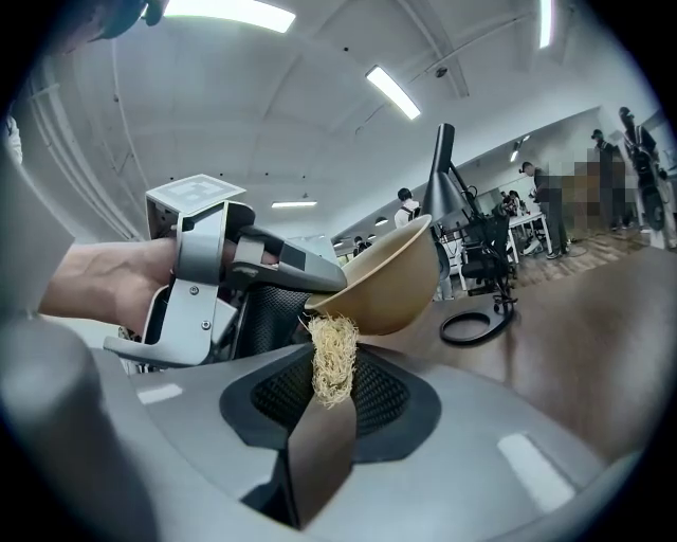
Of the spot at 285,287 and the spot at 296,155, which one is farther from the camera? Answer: The spot at 296,155.
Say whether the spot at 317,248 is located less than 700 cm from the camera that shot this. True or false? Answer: True.
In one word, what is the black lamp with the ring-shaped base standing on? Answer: Table
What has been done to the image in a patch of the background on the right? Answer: It has been pixelated
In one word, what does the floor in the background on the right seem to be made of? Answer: Wood
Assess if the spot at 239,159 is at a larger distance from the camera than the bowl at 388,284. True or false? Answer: True.
